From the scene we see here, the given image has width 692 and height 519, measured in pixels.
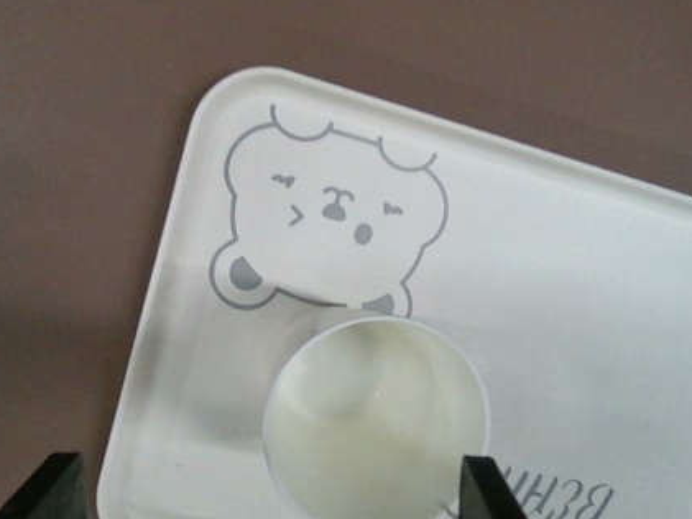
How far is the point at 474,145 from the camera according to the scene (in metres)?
0.296

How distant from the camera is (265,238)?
27.9 cm

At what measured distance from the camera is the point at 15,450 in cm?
26.7

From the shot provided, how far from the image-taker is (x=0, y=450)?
266mm

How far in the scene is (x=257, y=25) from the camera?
0.275 meters

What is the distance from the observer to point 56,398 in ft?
0.882

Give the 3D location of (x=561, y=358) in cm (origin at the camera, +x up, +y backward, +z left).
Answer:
(-4.8, -31.5, -10.4)

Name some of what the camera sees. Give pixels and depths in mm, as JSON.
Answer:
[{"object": "cup", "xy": [377, 421], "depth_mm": 291}, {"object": "tray", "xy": [635, 326], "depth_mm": 322}]

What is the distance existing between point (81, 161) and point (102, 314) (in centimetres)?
6.6

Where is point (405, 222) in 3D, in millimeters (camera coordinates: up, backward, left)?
(17, -292, -27)

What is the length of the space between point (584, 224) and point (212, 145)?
0.179 m

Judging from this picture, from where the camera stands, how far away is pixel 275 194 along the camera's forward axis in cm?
27.9

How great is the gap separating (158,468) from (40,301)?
89 millimetres

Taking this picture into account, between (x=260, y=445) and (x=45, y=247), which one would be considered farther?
(x=260, y=445)

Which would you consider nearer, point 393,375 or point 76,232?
point 76,232

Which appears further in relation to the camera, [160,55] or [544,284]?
[544,284]

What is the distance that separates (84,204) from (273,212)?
8.1cm

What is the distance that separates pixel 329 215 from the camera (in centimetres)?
28.5
